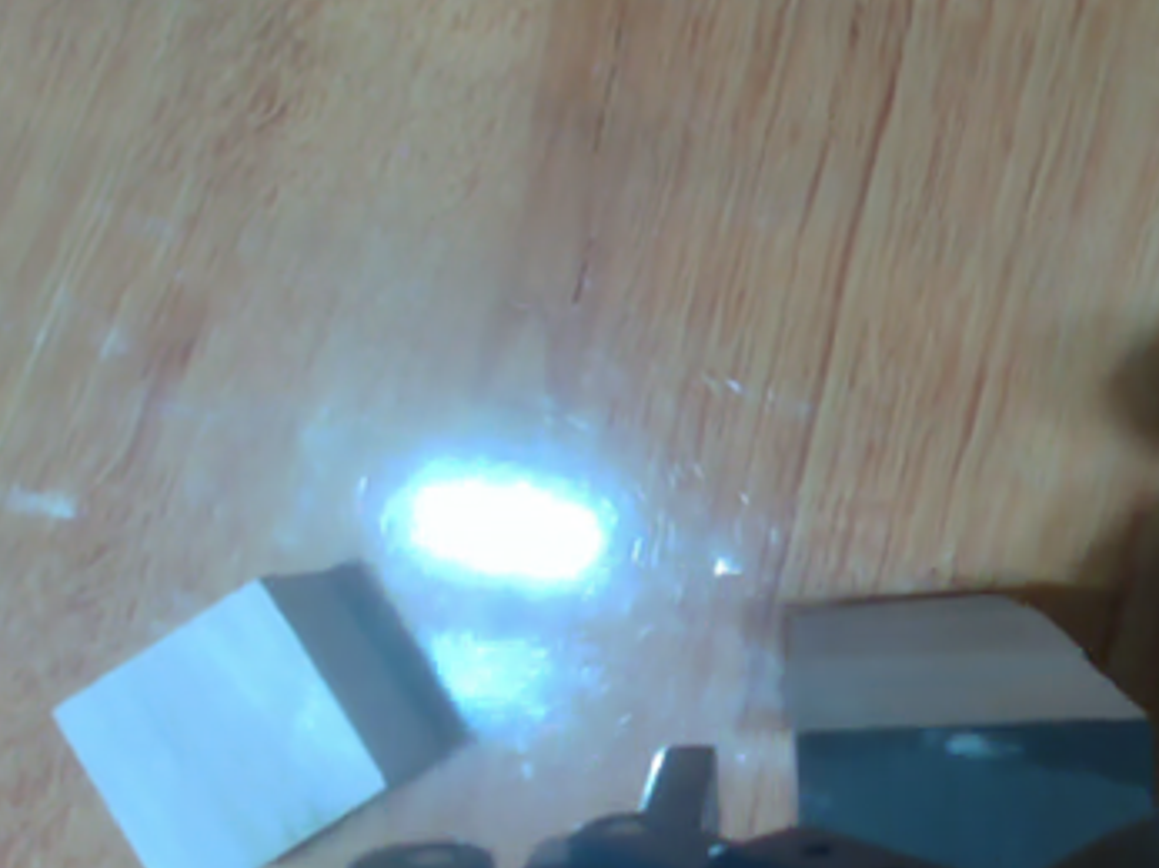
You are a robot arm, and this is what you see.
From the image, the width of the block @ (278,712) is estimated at 5 cm.
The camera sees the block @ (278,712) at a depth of 30 cm.
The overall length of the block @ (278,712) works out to 7 cm.
